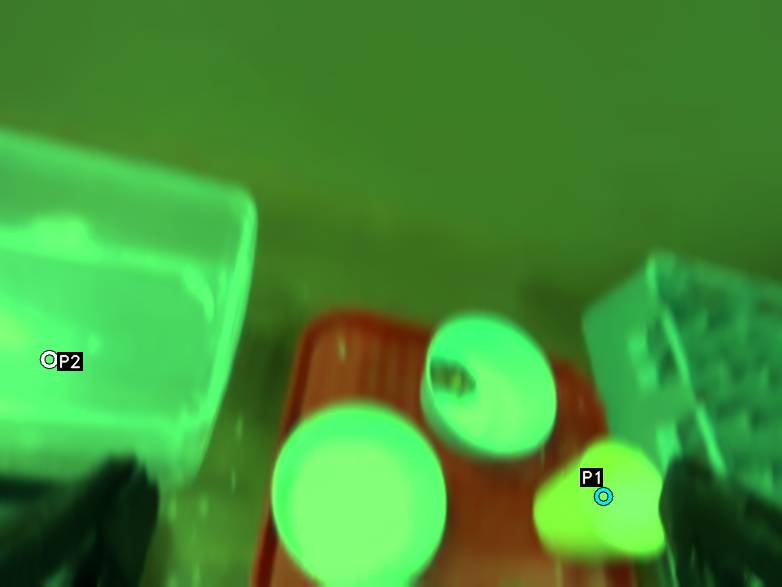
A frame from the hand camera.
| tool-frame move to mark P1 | right 5.5 inches, down 8.8 inches, forward 8.1 inches |
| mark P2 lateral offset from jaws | left 10.0 inches |
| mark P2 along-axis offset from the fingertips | 9.6 inches |
